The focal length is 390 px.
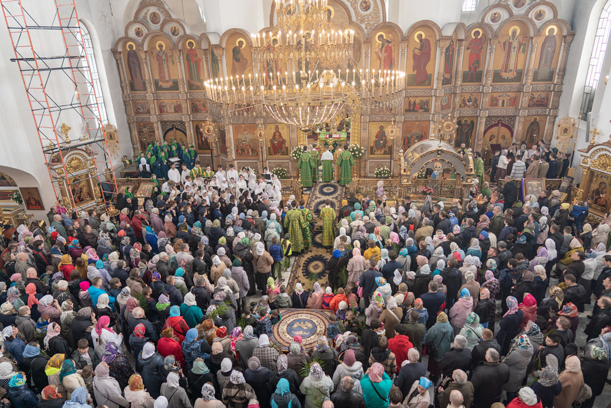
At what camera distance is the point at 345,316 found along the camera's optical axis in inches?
264

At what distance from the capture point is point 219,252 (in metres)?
8.29

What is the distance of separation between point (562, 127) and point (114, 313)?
685 inches

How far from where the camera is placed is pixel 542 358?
5758 millimetres

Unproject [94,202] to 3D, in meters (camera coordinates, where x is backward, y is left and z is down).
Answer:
(-14.52, 7.94, -0.05)

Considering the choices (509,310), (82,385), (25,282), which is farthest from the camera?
(25,282)

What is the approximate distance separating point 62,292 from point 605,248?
36.3 feet

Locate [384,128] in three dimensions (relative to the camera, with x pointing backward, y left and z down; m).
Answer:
(-17.34, -3.53, -3.40)

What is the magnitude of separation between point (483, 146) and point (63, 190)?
17.8 meters

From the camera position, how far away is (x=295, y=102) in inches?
286

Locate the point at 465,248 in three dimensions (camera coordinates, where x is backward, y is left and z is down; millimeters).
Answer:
(-9211, -3821, 1063)

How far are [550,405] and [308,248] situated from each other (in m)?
7.48

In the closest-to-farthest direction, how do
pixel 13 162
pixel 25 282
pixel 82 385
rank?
1. pixel 82 385
2. pixel 25 282
3. pixel 13 162

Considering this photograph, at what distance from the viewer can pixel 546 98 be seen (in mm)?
17125

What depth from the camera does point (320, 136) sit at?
61.7 ft

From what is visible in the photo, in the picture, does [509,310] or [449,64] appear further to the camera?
[449,64]

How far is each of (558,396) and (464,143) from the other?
46.3ft

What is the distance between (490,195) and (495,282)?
6.85m

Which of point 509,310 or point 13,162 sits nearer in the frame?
point 509,310

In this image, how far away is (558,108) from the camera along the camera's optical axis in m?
17.0

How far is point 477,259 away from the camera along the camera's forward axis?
26.1ft

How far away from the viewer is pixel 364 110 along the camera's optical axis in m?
16.9

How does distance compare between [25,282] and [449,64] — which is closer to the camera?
[25,282]
